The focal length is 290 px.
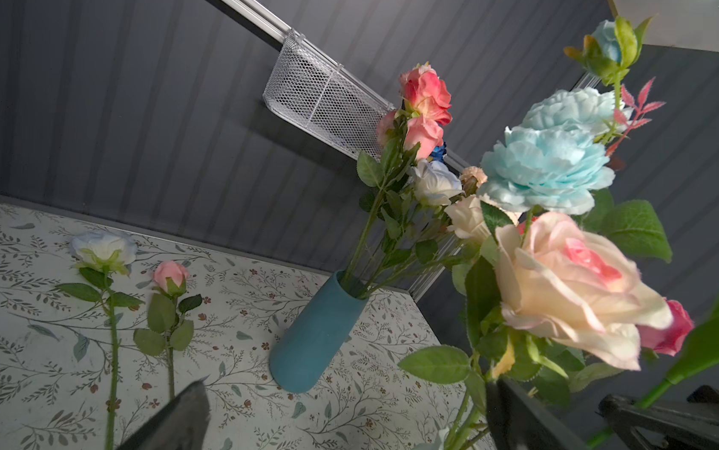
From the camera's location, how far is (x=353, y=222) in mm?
837

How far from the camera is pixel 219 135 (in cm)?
57.7

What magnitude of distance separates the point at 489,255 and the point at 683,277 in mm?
744

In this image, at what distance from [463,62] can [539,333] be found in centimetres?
69.4

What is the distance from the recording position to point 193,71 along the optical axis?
504 mm

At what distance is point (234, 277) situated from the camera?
63.5 cm

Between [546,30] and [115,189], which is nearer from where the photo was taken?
[115,189]

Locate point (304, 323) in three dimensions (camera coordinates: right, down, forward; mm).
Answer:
(-91, 152, 467)

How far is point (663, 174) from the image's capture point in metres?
0.684

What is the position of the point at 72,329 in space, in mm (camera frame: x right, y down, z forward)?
(-404, 137, 383)

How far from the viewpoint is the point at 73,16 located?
41.5cm

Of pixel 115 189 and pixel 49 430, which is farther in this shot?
pixel 115 189

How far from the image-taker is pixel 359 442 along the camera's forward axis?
504 mm

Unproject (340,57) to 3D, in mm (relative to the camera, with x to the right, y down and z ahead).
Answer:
(-40, -313, 581)

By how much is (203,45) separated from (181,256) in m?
0.381

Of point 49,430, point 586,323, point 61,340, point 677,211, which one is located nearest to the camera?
point 586,323

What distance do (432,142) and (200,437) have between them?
0.387 m

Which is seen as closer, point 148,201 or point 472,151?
point 148,201

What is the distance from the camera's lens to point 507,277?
151 mm

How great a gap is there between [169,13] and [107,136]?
0.233 m

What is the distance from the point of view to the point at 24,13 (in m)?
0.395

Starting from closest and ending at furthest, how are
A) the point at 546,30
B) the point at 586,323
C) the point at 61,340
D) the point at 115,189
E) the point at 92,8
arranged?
the point at 586,323 → the point at 61,340 → the point at 92,8 → the point at 115,189 → the point at 546,30

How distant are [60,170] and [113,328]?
314mm
